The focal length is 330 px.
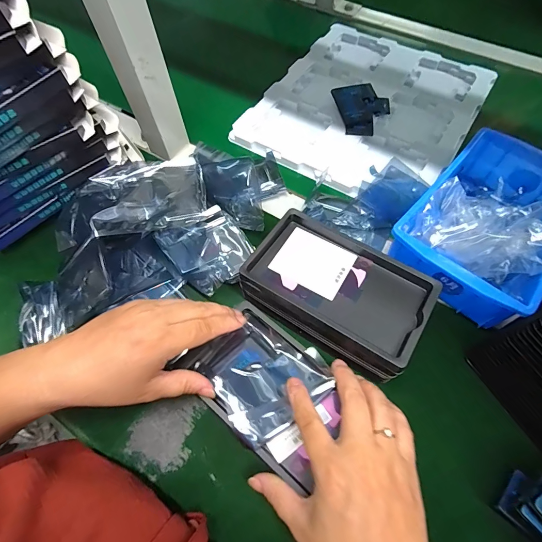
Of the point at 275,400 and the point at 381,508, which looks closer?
the point at 381,508

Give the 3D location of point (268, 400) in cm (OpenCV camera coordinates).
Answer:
(-0.2, 10.8, 27.6)

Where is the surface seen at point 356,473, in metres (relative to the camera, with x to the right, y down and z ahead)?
(0.055, 0.130, 0.212)

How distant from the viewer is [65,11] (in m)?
0.662

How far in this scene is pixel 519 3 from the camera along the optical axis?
67.5cm

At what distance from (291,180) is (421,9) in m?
0.484

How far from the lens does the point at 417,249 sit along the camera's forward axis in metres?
0.309

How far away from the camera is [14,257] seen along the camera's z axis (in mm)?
390

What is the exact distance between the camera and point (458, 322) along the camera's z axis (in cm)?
33.3

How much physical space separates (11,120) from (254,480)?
0.358 m

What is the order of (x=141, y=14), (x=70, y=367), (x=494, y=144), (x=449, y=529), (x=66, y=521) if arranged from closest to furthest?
(x=66, y=521) < (x=70, y=367) < (x=449, y=529) < (x=141, y=14) < (x=494, y=144)

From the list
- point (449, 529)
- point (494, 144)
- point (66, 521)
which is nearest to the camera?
point (66, 521)

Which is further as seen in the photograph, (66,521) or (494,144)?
(494,144)

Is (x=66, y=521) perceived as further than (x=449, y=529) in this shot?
No

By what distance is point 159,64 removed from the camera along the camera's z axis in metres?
0.353

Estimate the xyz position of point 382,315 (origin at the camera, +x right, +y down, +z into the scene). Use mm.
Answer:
(98, 39, 290)

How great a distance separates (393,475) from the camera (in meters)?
0.219

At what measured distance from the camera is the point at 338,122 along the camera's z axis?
1.513 feet

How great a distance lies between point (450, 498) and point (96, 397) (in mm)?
286

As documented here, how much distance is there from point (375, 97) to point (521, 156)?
0.208 metres

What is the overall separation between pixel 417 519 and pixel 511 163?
1.235 feet

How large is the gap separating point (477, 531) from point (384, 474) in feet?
0.386

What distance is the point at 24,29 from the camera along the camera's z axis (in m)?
0.267
